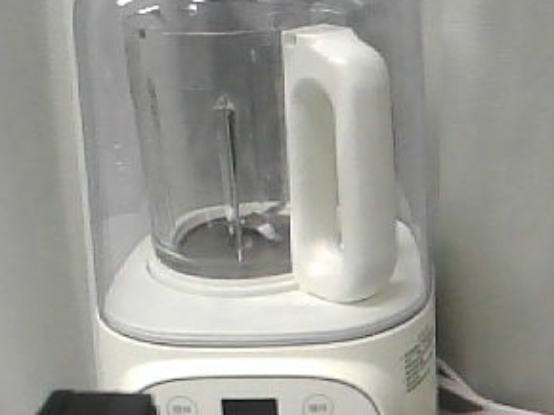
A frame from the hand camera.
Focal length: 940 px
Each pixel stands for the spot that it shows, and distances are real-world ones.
est. distance pixel (81,331) to pixel (249,257): 233 millimetres
pixel (60,238)/pixel (455,67) closer to camera: pixel (455,67)
pixel (455,31) range from camera: 628 millimetres
pixel (470,125) → pixel (60,238) length: 314 millimetres
pixel (249,257) distance from lens: 571 millimetres
